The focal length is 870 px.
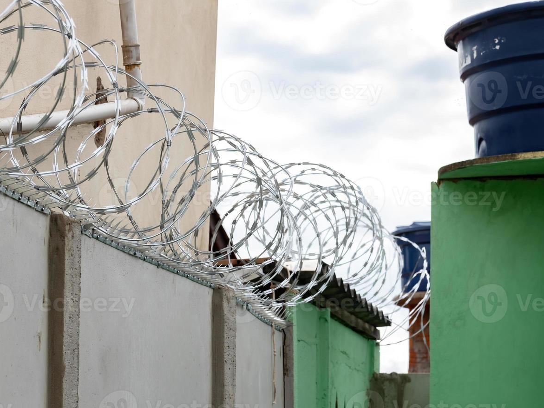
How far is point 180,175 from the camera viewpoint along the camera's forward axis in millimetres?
7043

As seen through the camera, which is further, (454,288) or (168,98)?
(168,98)

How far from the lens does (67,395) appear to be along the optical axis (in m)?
3.42

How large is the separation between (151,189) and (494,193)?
10.1 feet

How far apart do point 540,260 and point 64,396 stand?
3.50 m

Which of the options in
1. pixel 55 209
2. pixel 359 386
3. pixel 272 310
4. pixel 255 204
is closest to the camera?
pixel 55 209

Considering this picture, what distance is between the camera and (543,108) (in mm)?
5592

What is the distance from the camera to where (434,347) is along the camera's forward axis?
19.1 feet

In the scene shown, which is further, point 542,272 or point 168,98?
point 168,98

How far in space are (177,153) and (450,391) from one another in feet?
9.68

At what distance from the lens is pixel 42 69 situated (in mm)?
5088

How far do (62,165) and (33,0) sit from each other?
2.46 m

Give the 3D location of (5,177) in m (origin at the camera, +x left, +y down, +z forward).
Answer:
(0.95, -0.09, 3.09)

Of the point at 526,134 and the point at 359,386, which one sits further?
the point at 359,386

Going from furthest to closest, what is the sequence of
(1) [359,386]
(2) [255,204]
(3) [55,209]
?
(1) [359,386] → (2) [255,204] → (3) [55,209]

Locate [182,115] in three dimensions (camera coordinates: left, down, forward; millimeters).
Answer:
(387, -382, 3768)

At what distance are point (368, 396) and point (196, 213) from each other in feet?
11.1

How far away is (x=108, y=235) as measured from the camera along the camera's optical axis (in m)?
3.95

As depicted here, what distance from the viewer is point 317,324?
763 cm

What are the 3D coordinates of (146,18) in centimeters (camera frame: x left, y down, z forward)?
(97, -143, 669)

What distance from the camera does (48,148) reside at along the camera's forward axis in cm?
483

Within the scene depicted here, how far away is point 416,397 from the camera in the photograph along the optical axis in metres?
9.62

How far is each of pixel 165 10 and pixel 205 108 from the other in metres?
1.08
